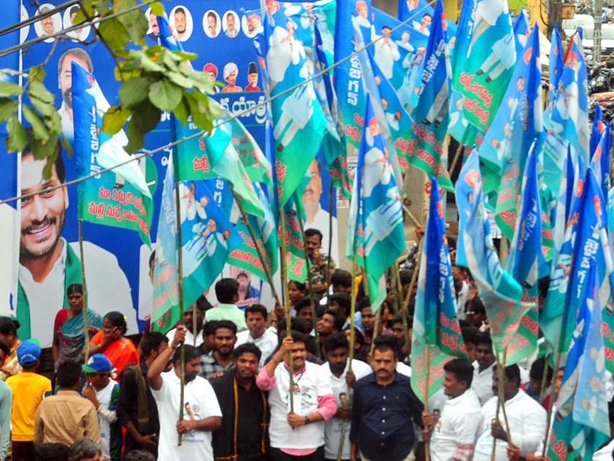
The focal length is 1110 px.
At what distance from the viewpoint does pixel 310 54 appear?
10.4 meters

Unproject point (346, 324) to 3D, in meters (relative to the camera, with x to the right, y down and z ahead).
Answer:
(0.33, 0.78, 9.24)

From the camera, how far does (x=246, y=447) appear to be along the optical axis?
7823 mm

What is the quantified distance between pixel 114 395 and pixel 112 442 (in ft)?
1.13

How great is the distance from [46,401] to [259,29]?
5.29 meters

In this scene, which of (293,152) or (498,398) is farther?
(293,152)

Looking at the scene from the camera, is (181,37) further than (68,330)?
Yes

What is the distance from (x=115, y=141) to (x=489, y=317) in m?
3.29

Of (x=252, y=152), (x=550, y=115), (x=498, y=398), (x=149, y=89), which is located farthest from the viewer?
(x=550, y=115)

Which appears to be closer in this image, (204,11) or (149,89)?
(149,89)

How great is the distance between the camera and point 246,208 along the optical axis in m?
8.36

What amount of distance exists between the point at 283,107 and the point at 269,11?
2.80ft

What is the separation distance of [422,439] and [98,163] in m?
3.08

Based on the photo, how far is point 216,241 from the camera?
343 inches

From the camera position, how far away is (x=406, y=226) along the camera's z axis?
67.0 ft

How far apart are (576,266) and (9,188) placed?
5438mm

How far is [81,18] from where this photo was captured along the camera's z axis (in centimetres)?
627

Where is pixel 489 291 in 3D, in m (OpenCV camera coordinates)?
(1.13, 0.38, 6.84)

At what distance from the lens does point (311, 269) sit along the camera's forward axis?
36.1ft

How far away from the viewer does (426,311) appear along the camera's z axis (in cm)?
723

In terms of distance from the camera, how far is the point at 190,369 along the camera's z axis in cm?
771

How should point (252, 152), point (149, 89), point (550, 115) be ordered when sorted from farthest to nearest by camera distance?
point (550, 115) → point (252, 152) → point (149, 89)

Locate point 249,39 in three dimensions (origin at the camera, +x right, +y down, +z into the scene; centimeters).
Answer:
(-62, -205, 1197)
